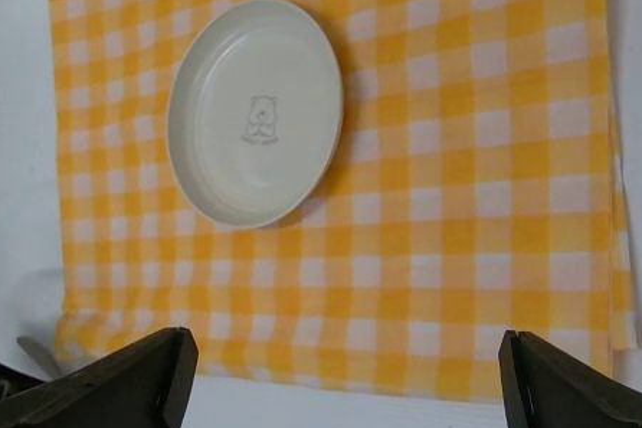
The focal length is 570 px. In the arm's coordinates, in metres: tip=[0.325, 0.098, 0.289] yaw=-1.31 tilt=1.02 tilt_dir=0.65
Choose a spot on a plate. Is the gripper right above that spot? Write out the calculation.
Plate: pixel (256, 100)
Where the gripper would land: (565, 312)
Error right in the image ≈ -0.264 m
Error up in the image ≈ 0.184 m
Image right, in the arm's axes = (cos(yaw), sin(yaw)) = (cos(-1.31), sin(-1.31)) = (0.258, -0.966)
Image up, in the arm's axes = (-sin(yaw), cos(yaw)) = (0.966, 0.258)
Move = error right * image right + error up * image up = -0.264 * (0.258, -0.966) + 0.184 * (0.966, 0.258) = (0.110, 0.302) m
Goal = tip + move = (0.325, 0.098) + (0.110, 0.302) = (0.435, 0.400) m
Distance to move = sqrt(0.110^2 + 0.302^2) = 0.321 m
Lined up (within 0.02 m)? 0.321 >= 0.02, so no
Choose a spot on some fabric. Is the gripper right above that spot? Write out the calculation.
Fabric: pixel (464, 219)
Where the gripper would land: (565, 312)
Error right in the image ≈ -0.071 m
Error up in the image ≈ 0.066 m
Image right, in the arm's axes = (cos(yaw), sin(yaw)) = (cos(-1.31), sin(-1.31)) = (0.258, -0.966)
Image up, in the arm's axes = (-sin(yaw), cos(yaw)) = (0.966, 0.258)
Move = error right * image right + error up * image up = -0.071 * (0.258, -0.966) + 0.066 * (0.966, 0.258) = (0.045, 0.086) m
Goal = tip + move = (0.325, 0.098) + (0.045, 0.086) = (0.370, 0.184) m
Distance to move = sqrt(0.045^2 + 0.086^2) = 0.097 m
Lined up (within 0.02 m)? 0.097 >= 0.02, so no
